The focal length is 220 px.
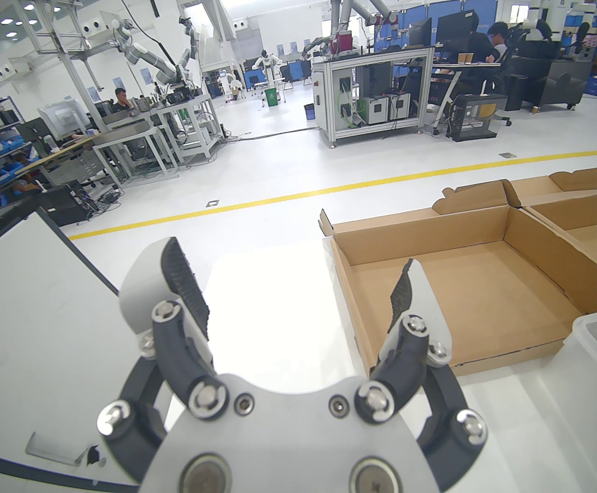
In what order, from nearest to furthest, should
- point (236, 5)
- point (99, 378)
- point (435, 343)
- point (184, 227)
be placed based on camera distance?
point (435, 343)
point (99, 378)
point (184, 227)
point (236, 5)

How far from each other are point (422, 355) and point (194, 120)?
3876 millimetres

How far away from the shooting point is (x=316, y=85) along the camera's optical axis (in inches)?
110.92

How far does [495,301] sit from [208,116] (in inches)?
179.27

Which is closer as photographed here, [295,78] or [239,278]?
[239,278]

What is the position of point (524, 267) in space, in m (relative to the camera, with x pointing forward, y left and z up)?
(0.332, -0.374, -0.029)

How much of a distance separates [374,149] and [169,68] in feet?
9.331

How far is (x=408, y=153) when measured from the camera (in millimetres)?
2380

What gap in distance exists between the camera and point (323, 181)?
2.256 meters

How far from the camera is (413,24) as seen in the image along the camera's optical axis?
7.922ft

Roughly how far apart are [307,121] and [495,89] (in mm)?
2719

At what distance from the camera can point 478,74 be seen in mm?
2455

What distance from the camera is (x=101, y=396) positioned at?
451 millimetres

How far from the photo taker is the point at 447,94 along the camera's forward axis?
251.9 centimetres

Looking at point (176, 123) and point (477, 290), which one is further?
point (176, 123)

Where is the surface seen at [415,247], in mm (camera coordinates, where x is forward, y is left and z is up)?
(393, -222, 4)

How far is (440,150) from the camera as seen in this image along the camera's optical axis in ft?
7.673

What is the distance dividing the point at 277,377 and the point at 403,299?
0.822 feet

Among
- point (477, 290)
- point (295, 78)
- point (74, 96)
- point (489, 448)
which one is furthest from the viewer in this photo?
point (295, 78)

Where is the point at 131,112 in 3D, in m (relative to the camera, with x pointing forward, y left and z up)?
(3.165, 2.372, 2.039)

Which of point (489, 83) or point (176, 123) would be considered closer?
point (489, 83)

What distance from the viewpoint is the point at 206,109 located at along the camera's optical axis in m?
3.836

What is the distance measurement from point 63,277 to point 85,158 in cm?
387.1
